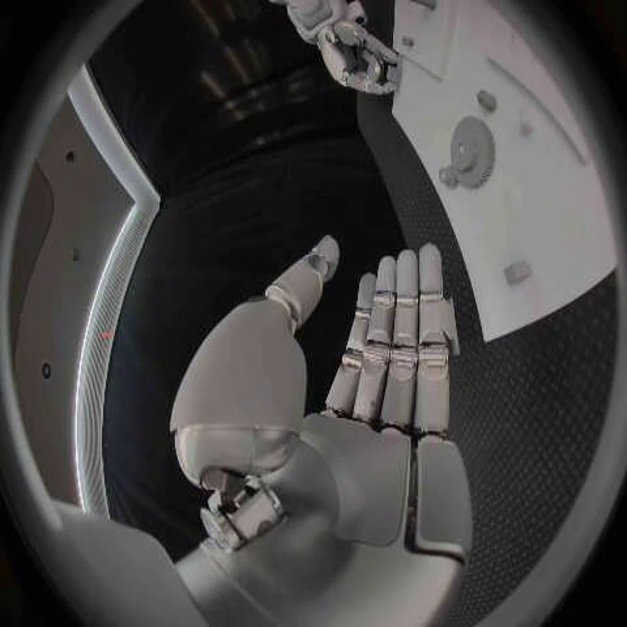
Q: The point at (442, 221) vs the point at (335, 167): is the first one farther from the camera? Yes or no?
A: no
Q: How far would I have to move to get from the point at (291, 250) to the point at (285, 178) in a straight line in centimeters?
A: roughly 47.6 centimetres
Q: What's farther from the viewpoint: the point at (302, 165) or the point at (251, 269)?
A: the point at (302, 165)
